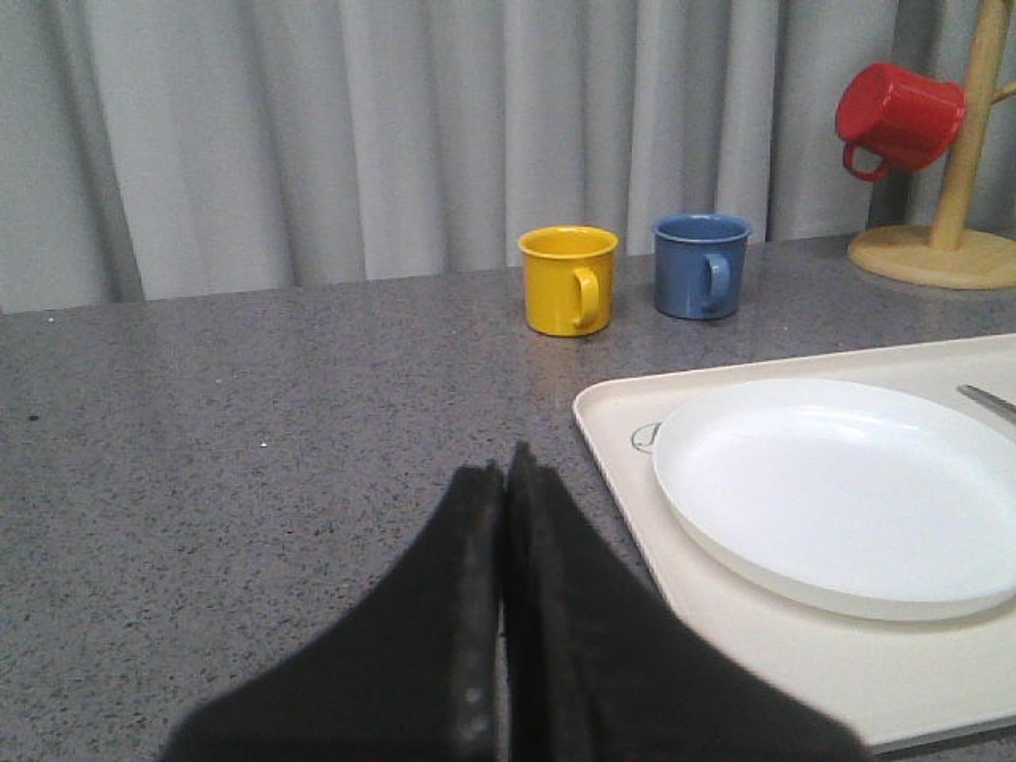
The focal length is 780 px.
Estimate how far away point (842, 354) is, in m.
0.520
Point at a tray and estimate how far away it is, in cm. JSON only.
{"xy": [912, 683], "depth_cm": 29.0}
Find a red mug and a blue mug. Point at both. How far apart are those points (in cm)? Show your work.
Red mug: pixel (900, 115), depth ≈ 61.6 cm
Blue mug: pixel (700, 246), depth ≈ 58.2 cm
Gap across the image ≈ 19.6 cm
Depth gap = 61.6 − 58.2 = 3.4 cm
Total distance = √(gap across the image² + depth gap²) = √(19.6² + 3.4²) = 19.9 cm
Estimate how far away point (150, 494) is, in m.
0.423
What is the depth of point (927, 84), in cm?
62.0
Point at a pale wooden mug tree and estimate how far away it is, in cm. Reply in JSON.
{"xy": [946, 254], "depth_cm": 69.4}
